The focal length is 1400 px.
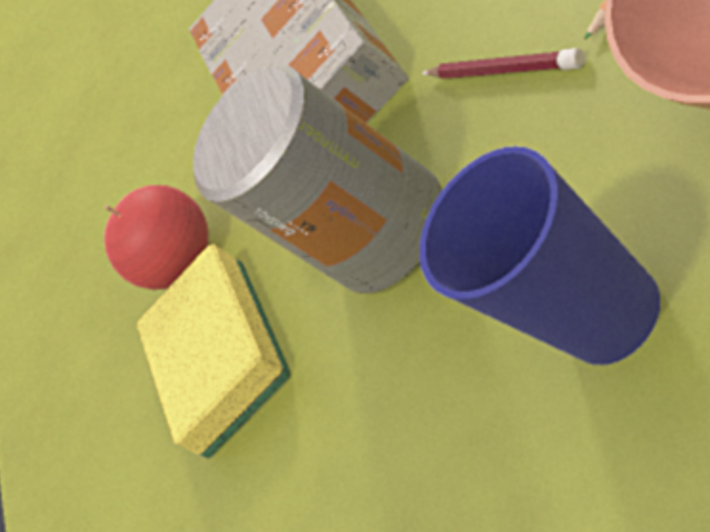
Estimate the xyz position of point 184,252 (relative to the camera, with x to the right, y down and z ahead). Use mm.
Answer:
(-99, -8, 804)

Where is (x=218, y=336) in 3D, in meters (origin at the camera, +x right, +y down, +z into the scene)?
(-0.073, 0.038, 0.744)

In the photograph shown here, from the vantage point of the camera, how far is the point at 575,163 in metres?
0.656

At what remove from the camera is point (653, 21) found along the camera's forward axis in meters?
0.616

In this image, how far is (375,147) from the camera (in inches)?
26.42

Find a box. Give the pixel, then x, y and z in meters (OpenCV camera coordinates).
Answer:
(296, 29), at (-0.034, -0.136, 0.803)

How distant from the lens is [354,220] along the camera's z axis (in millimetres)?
665

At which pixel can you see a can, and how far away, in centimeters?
(315, 180), 64.5 centimeters

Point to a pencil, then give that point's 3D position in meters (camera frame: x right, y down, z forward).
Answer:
[510, 63], at (0.078, -0.102, 0.706)

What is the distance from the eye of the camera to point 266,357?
2.356ft

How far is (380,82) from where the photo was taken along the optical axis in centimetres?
77.0

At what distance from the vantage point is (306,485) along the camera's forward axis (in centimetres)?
68.3

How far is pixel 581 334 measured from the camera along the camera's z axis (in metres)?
0.563
